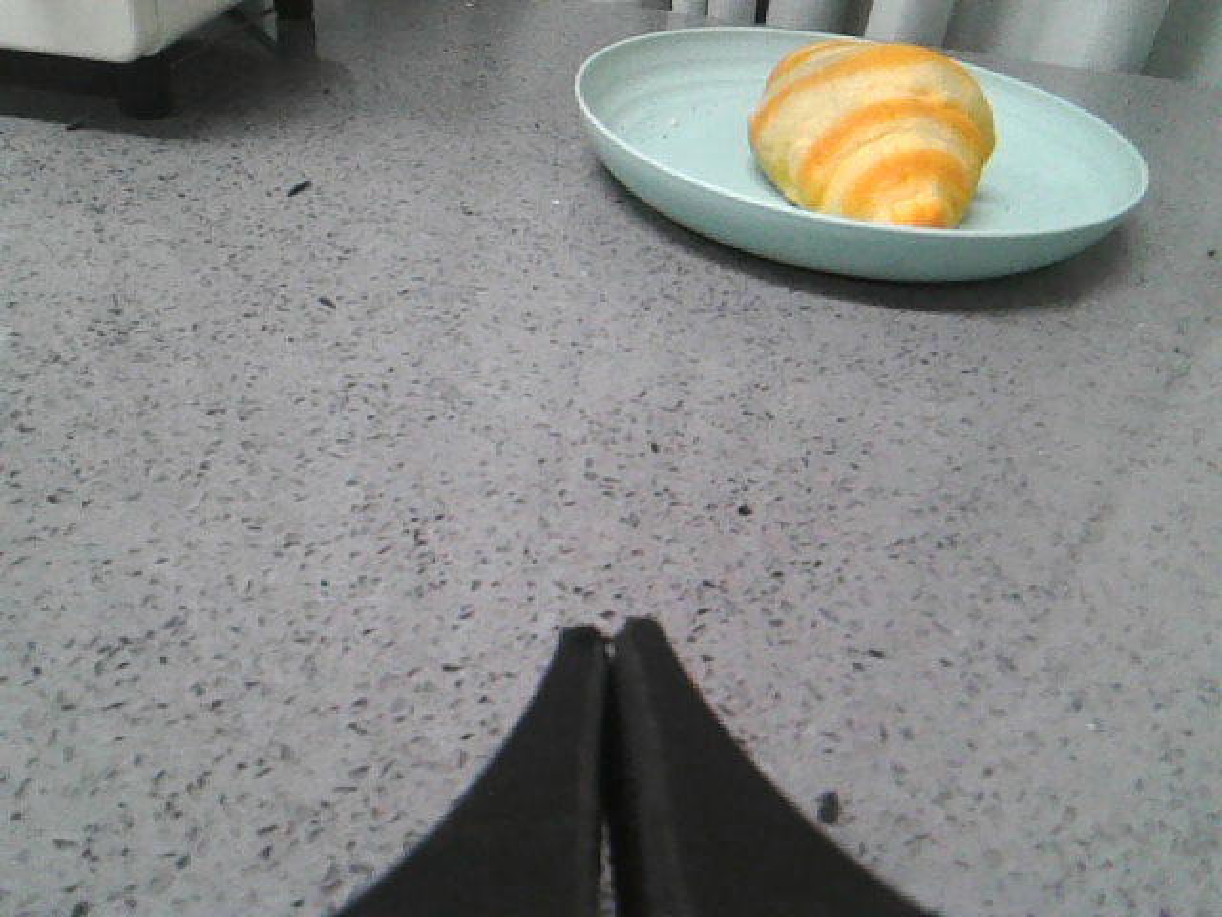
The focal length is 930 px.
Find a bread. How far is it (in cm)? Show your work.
Position in the image: (875, 132)
Endpoints: (752, 110), (993, 151)
Apparent size = sqrt((993 - 752)**2 + (151 - 110)**2) = 244 px
True size ~ 8.2 cm
Distance = focal length * true size / apparent size = 930 * 8.2 / 244 = 31.3 cm
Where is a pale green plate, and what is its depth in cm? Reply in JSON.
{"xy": [669, 144], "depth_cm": 36.4}
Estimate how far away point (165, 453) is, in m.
0.200
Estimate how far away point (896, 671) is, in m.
0.173
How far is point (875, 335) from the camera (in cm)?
26.9
